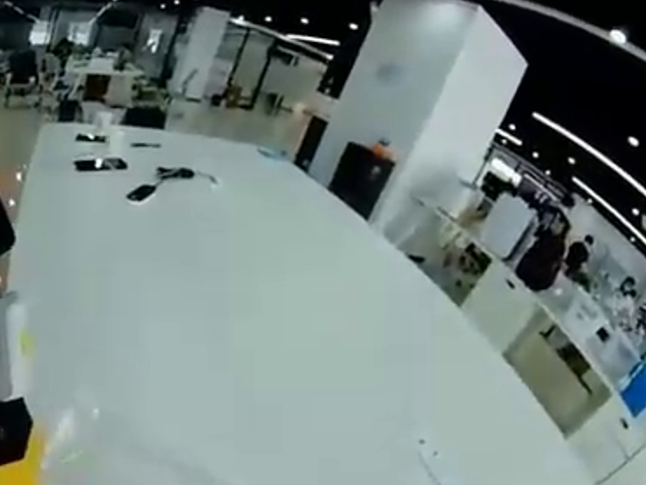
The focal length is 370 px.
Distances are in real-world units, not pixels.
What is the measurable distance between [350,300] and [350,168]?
224.5 cm

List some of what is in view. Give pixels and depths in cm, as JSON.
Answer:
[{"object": "long white table", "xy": [268, 374], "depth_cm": 53.2}]

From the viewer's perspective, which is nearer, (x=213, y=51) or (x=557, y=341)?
(x=557, y=341)

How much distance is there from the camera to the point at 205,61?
219.95 inches

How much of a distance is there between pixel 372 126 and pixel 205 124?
301.7cm

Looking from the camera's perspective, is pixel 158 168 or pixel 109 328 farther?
pixel 158 168

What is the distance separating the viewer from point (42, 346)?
1.235 ft

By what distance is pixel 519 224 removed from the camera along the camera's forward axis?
92.96 inches

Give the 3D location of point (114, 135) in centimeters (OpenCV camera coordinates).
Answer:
(-75.1, -45.3, 120.5)

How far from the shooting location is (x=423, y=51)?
8.977ft

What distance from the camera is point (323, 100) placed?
3.916 meters

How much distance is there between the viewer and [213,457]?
36.6cm

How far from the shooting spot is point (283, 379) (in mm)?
536

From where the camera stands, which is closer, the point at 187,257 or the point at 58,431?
the point at 58,431

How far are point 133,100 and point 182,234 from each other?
5.019 meters

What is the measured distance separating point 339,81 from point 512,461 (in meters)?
3.545

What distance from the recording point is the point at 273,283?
769 millimetres

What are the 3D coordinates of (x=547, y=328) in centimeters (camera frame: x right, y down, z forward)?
(321.1, 96.5, 441.9)
